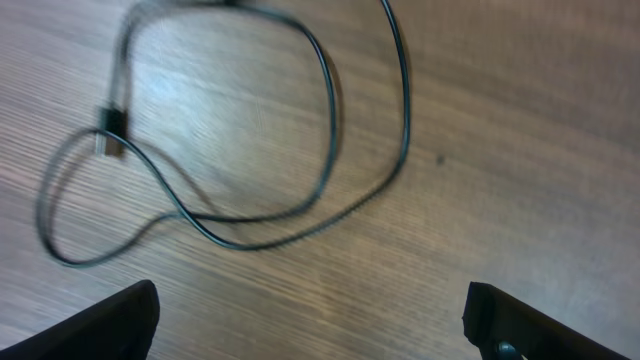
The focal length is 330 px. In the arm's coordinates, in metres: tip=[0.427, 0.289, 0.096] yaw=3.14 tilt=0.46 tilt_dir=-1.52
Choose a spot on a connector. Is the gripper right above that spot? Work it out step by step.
Connector: at (112, 129)
Spot straight below the gripper: (321, 243)
Gap right in the image ~ -0.130 m
Gap up in the image ~ 0.068 m
Image right, in the arm's axes = (cos(yaw), sin(yaw)) = (cos(3.14), sin(3.14)) = (-1.000, 0.002)
Image up, in the arm's axes = (-sin(yaw), cos(yaw)) = (-0.002, -1.000)
Move = gap right * image right + gap up * image up = -0.130 * (-1.000, 0.002) + 0.068 * (-0.002, -1.000) = (0.130, -0.068) m
New position = tip + move = (0.427, 0.289) + (0.130, -0.068) = (0.557, 0.221) m
Length of the move = sqrt(0.130**2 + (-0.068)**2) = 0.147 m
Lined up (within 0.02 m)? 0.147 >= 0.02, so no
